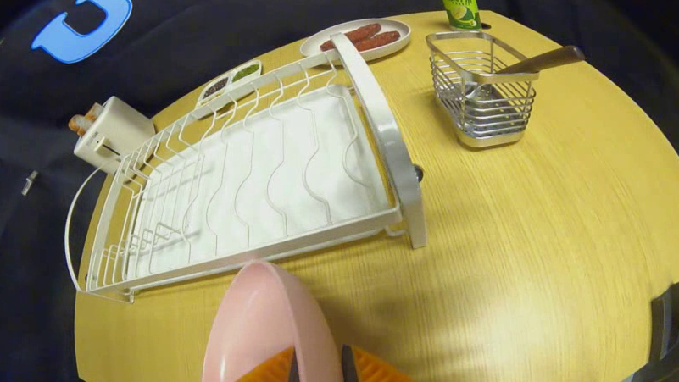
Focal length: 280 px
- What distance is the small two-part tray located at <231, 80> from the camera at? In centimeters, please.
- From the viewpoint of this photo, the small two-part tray located at <231, 80> is 51.5 cm away.
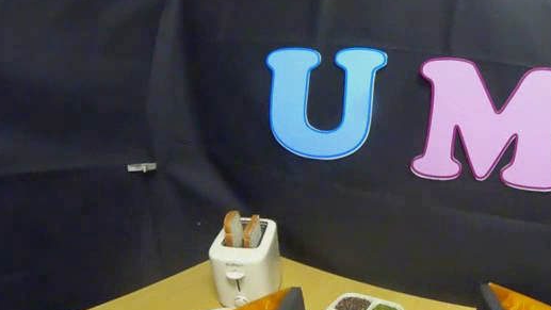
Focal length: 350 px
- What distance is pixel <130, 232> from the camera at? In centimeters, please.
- From the viewpoint of this photo, pixel <130, 232> is 108.0 cm away.
